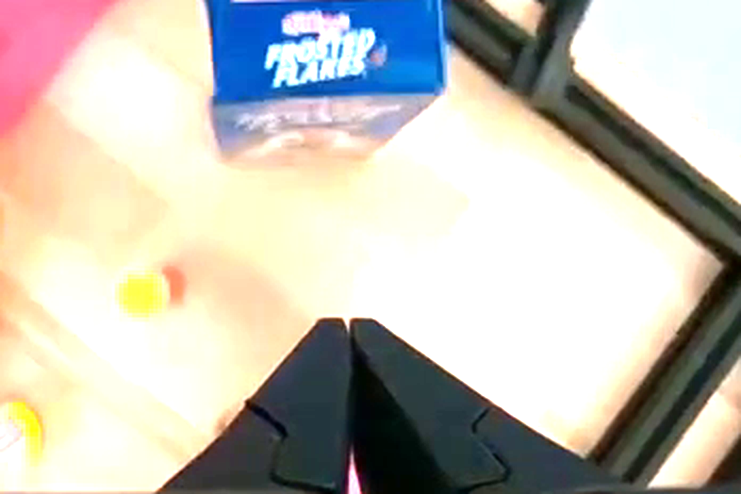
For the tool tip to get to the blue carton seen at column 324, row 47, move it zero inches left, one inch up and four inches forward.
